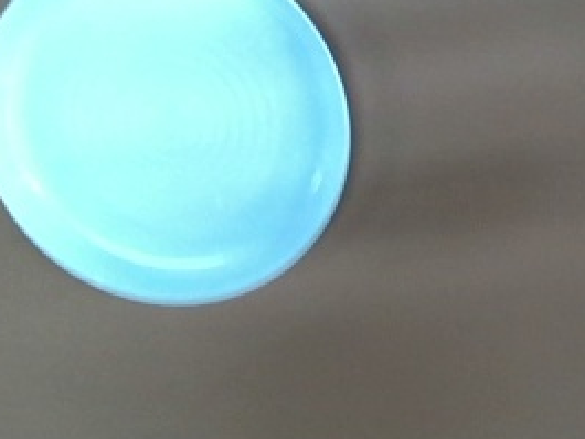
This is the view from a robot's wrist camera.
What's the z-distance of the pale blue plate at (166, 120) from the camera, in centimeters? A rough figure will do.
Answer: ~44 cm
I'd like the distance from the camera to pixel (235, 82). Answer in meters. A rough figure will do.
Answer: ~0.43 m
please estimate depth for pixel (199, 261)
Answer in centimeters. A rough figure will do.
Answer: ~47 cm
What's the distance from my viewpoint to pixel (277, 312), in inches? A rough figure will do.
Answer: ~19 in
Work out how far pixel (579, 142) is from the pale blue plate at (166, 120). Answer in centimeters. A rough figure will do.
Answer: ~21 cm
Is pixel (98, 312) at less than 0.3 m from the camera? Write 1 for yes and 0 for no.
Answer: 0
